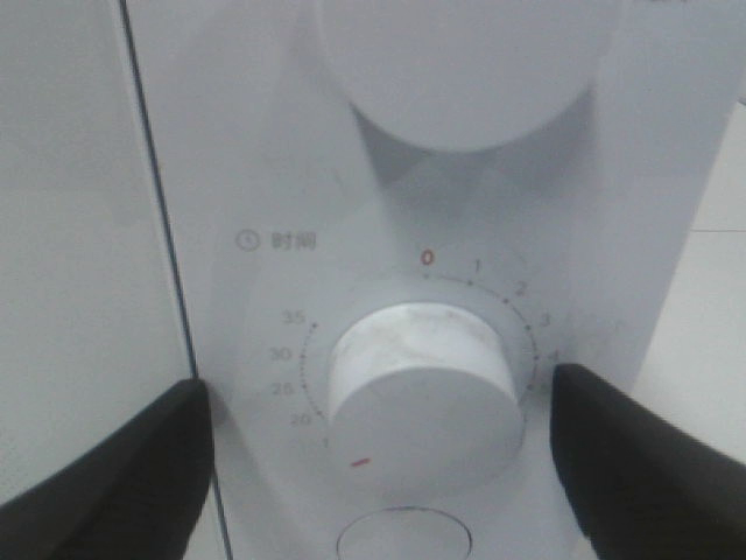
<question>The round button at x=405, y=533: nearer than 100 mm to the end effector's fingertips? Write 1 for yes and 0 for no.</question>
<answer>1</answer>
